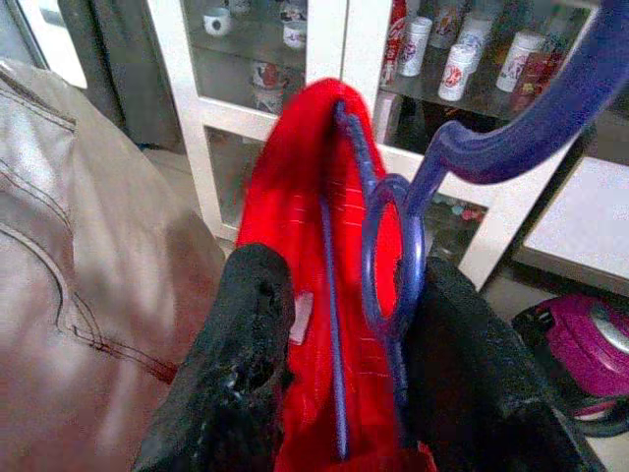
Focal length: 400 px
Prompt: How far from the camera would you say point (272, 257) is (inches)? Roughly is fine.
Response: 3 inches

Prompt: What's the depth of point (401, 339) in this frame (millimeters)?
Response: 85 millimeters

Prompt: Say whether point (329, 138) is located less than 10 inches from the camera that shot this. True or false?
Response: true

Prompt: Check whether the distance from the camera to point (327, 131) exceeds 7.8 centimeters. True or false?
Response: true

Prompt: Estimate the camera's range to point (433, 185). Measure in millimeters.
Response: 70 millimeters

